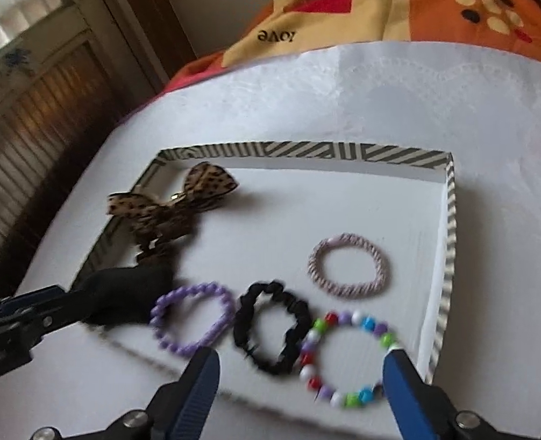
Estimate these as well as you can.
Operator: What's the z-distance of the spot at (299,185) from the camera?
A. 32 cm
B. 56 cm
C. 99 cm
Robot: A.
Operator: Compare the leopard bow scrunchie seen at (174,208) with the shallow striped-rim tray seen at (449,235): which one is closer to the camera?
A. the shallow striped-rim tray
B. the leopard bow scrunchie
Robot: A.
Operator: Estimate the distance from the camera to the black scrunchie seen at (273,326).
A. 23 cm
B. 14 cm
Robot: A.
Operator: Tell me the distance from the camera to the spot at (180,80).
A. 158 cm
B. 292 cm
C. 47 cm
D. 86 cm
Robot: C.
